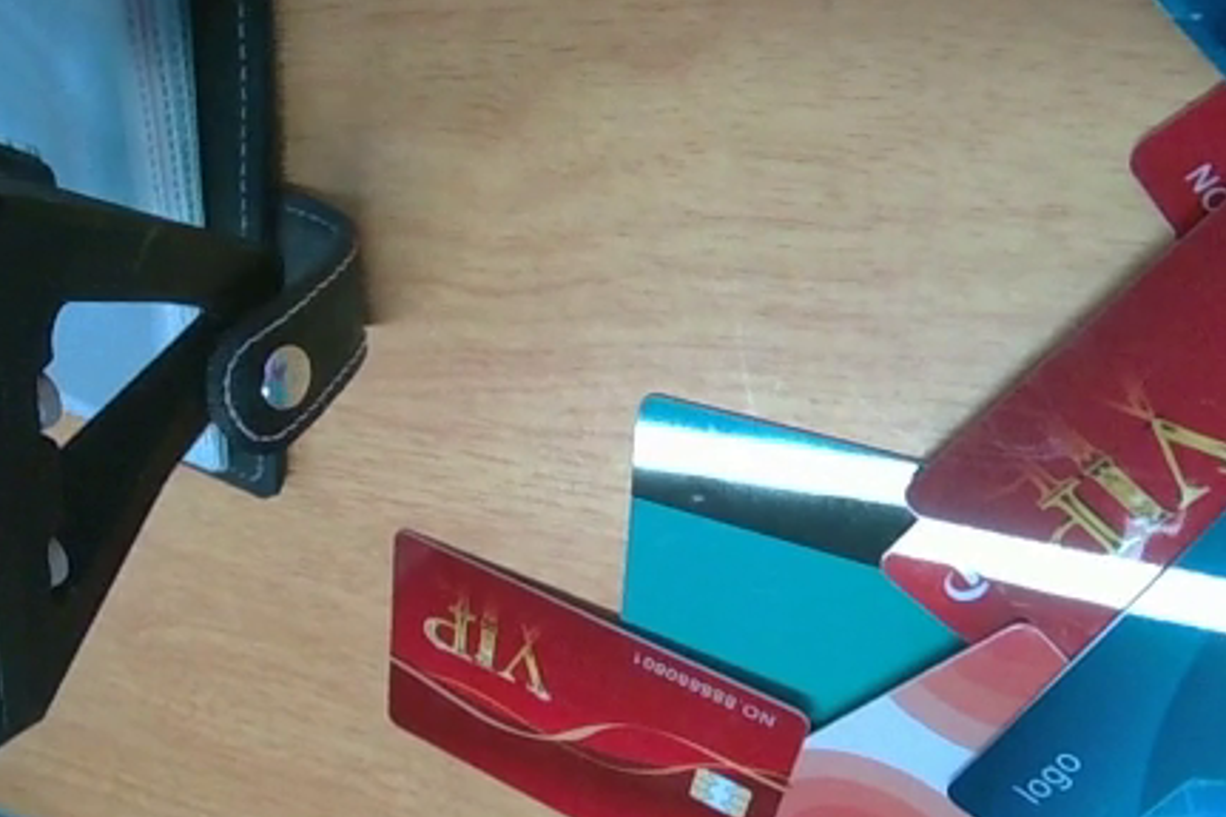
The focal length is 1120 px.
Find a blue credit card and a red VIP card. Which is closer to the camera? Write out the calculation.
Blue credit card: pixel (1213, 772), depth: about 15.2 cm
Red VIP card: pixel (607, 727), depth: about 21.4 cm
Compare the depths: 15.2 < 21.4
Closer: blue credit card
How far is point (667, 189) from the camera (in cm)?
15.5
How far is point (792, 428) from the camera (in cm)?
16.5
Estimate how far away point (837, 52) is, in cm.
13.6
